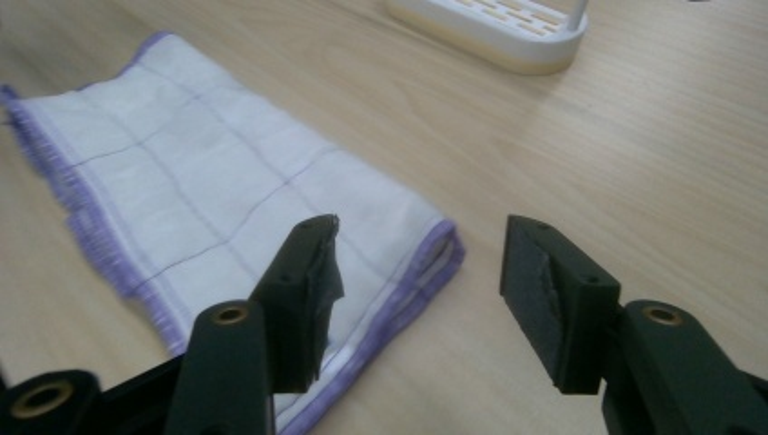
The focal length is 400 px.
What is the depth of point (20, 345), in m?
0.179
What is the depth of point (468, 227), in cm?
20.4
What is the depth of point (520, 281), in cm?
9.3
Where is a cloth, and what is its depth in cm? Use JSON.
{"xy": [187, 173], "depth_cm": 21.6}
